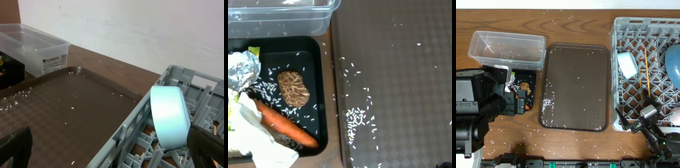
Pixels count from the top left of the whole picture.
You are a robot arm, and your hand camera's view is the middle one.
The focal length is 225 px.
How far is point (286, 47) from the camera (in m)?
0.375
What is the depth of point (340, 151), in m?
0.364
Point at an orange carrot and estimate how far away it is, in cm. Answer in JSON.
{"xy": [288, 124], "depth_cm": 34.3}
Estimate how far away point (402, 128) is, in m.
0.378
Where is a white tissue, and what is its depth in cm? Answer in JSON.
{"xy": [262, 147], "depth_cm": 29.4}
